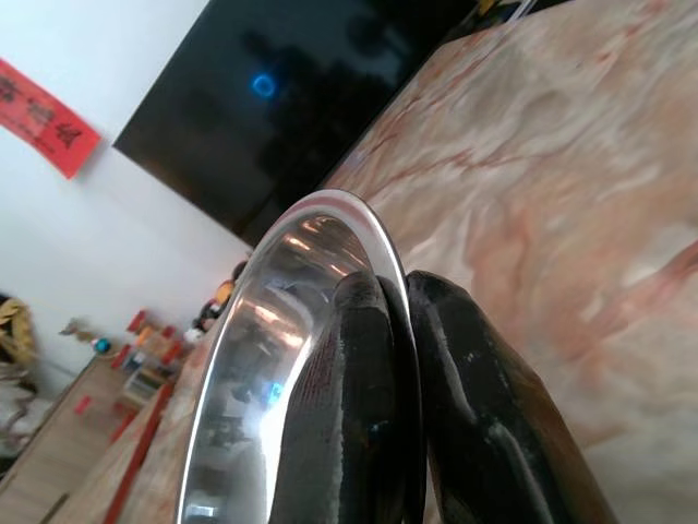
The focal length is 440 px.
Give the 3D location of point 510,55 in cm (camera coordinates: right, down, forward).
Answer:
(18.5, -23.1, 49.4)

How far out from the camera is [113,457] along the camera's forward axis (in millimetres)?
1013

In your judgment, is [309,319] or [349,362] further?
[309,319]

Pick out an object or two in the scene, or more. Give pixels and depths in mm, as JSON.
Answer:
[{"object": "plate", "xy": [278, 349], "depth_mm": 210}]

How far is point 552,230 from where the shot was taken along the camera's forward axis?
254 millimetres

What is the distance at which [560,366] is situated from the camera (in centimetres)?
19.3

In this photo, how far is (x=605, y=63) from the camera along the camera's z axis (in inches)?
12.67

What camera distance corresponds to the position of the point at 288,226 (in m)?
0.175

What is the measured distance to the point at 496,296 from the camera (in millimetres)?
257

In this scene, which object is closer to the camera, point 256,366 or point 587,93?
point 256,366

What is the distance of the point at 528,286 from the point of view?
241 millimetres

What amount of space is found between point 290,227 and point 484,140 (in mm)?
294

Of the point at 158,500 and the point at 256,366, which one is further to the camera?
the point at 158,500

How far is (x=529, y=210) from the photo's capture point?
11.15 inches

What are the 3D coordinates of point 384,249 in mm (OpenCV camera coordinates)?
(8, -2, 101)

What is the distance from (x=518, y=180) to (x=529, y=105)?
0.105 m

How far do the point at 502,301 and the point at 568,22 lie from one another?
329 mm

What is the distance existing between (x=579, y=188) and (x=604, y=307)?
93mm
